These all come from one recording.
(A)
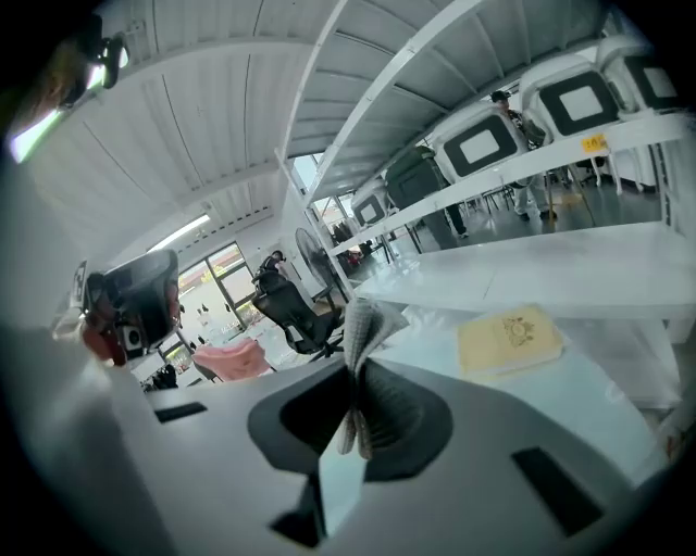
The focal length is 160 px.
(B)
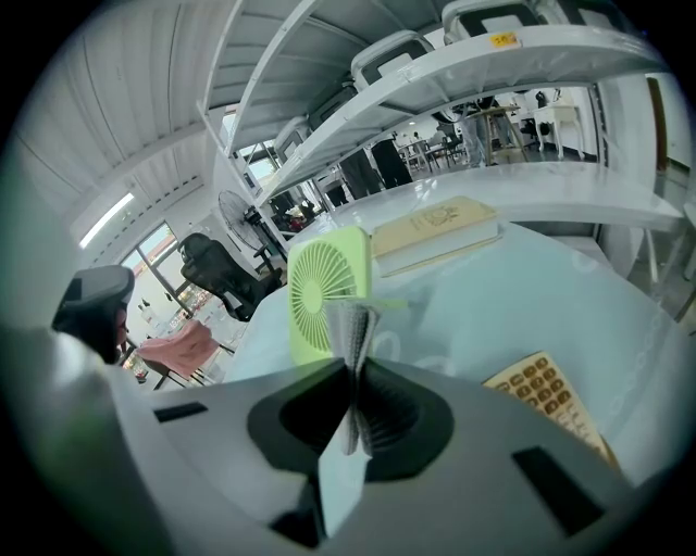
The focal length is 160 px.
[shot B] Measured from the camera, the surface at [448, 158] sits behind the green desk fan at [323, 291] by 265 cm.
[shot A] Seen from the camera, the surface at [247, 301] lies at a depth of 370 cm.
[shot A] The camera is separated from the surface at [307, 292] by 400 cm.
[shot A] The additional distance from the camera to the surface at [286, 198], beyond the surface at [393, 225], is 279 cm.
